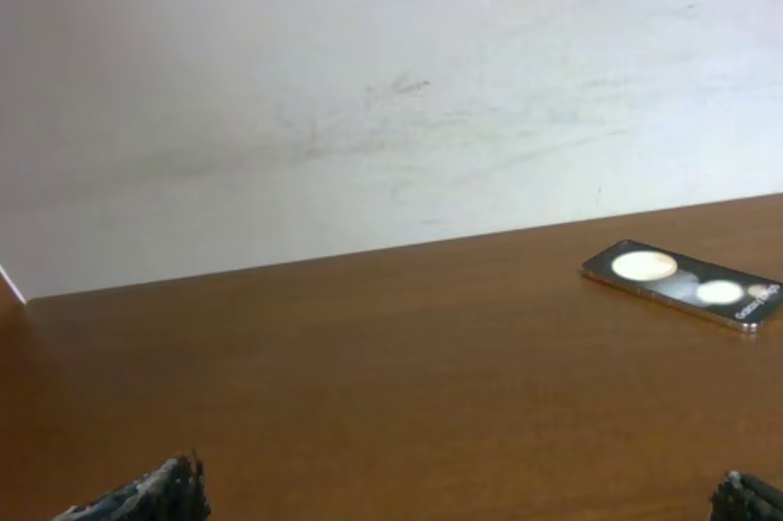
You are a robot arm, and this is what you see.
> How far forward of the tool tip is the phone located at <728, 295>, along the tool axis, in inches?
12.7 inches
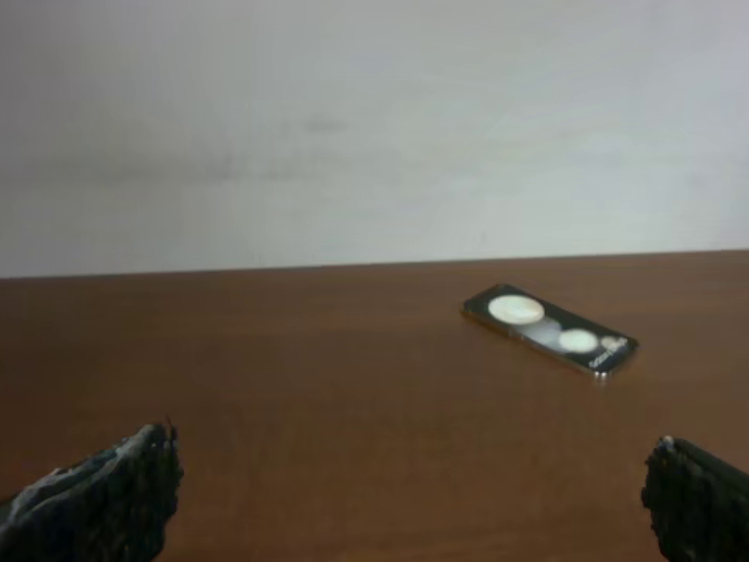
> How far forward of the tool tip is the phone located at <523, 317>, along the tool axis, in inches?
14.4 inches
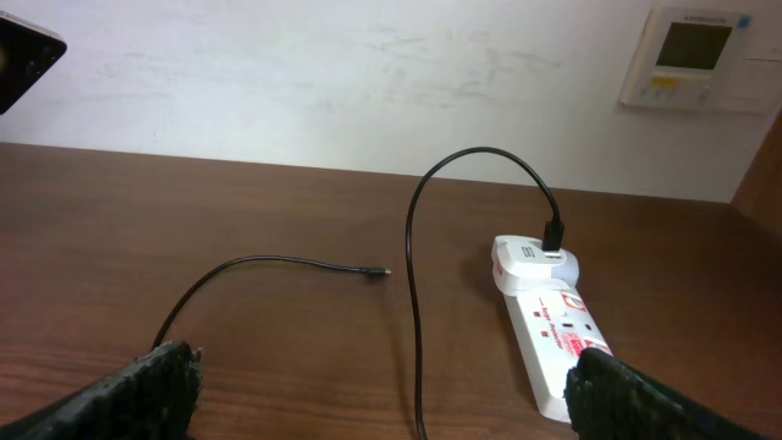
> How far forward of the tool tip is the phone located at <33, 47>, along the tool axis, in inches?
6.8 inches
